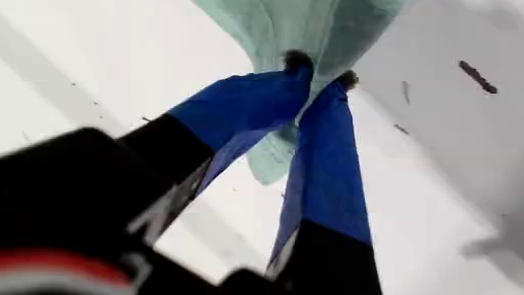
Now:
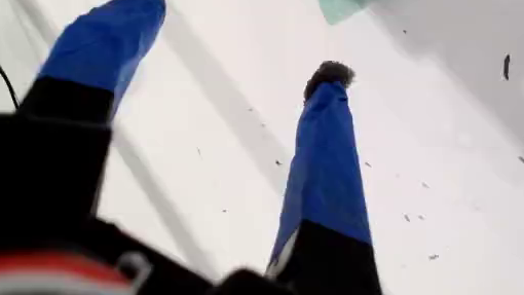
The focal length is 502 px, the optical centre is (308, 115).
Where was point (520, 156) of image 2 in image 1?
[396, 124]
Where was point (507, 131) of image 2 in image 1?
[378, 95]
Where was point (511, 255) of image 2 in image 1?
[393, 227]
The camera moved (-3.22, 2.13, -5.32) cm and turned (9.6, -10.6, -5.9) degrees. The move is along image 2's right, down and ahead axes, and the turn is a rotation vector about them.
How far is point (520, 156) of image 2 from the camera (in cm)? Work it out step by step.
Match in image 1: (396, 124)
Lens distortion: small
Without the rotation = (396, 124) rotated by (-9.6, 10.6, 5.9) degrees = (493, 227)
Disparity in y = 227 - 156 = 71 px
Pixels from centre = 227 - 115 = 112 px
Depth = (focal length × move down - pixels from centre × move ahead) / disparity = (502 × 2.13 - 112 × (-5.32)) / 71 = (1069.26 - (-595.84)) / 71 = 1665.1 / 71 = 23.5 cm
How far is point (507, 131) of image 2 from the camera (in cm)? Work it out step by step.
Match in image 1: (378, 95)
Lens distortion: small
Without the rotation = (378, 95) rotated by (-9.6, 10.6, 5.9) degrees = (475, 193)
Disparity in y = 193 - 131 = 62 px
Pixels from centre = 193 - 115 = 78 px
Depth = (focal length × move down - pixels from centre × move ahead) / disparity = (502 × 2.13 - 78 × (-5.32)) / 62 = (1069.26 - (-414.96)) / 62 = 1484.22 / 62 = 23.9 cm
